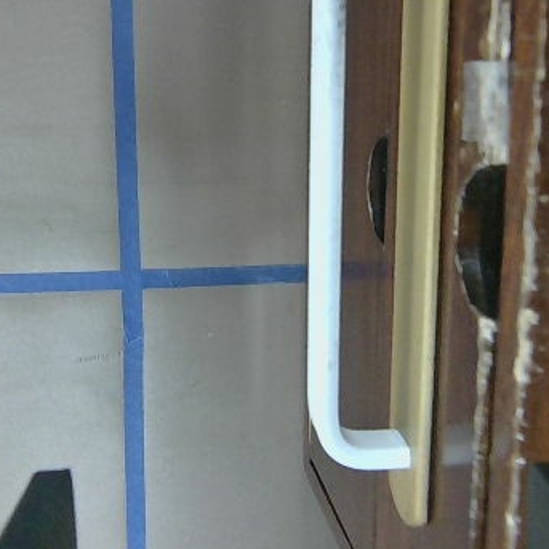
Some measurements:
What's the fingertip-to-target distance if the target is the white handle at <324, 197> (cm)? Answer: 8.5 cm away.
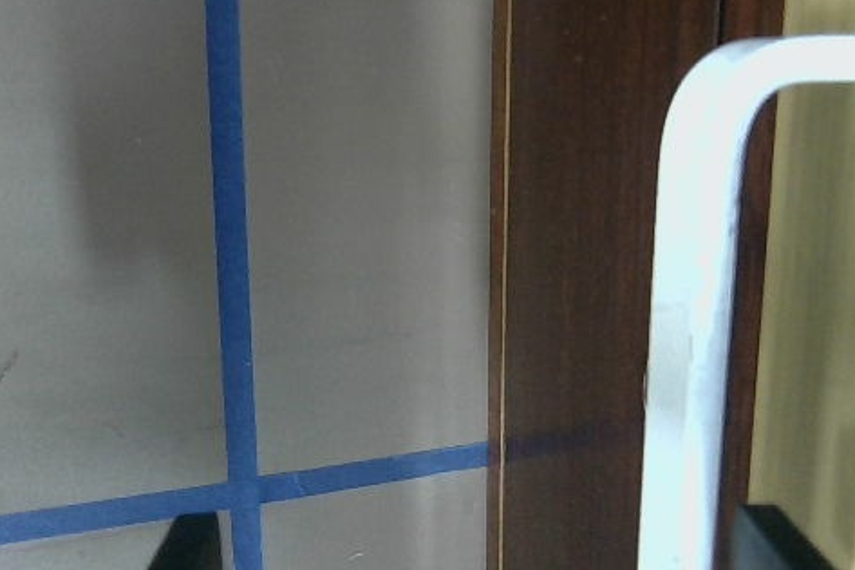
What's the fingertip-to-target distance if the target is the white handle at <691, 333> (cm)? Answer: 5.7 cm away.
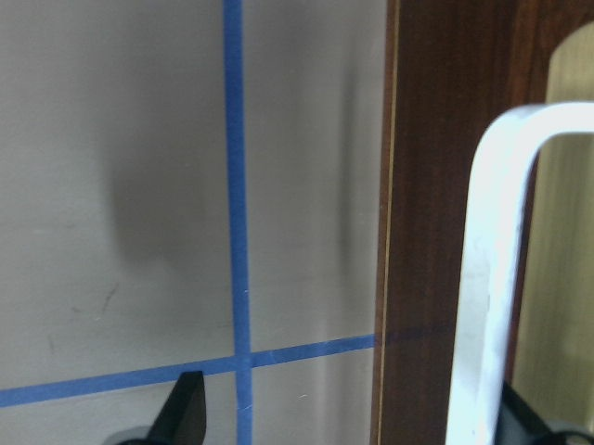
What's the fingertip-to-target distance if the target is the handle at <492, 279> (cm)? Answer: 7.0 cm away.
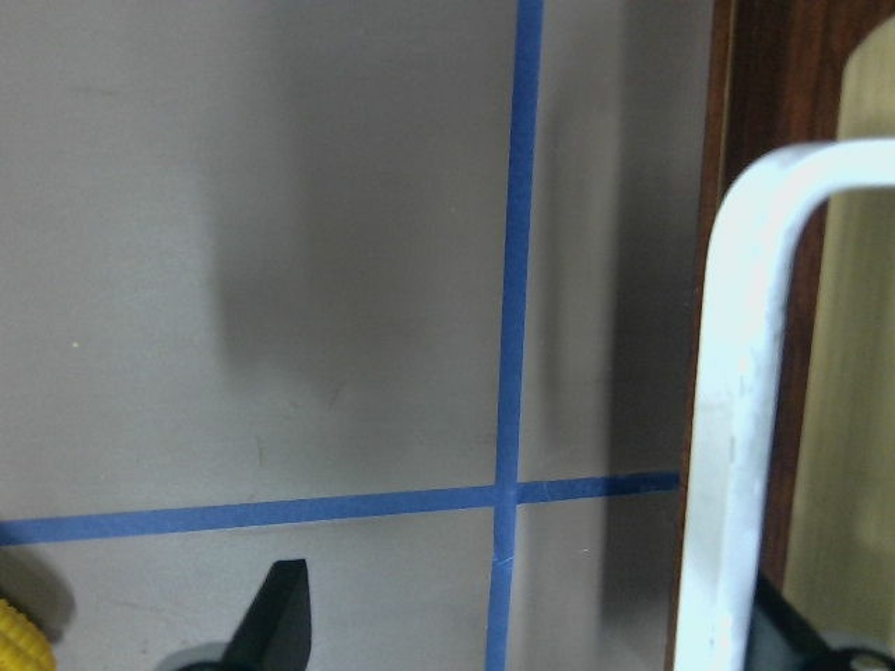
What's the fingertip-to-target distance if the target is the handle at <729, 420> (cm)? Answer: 6.8 cm away.
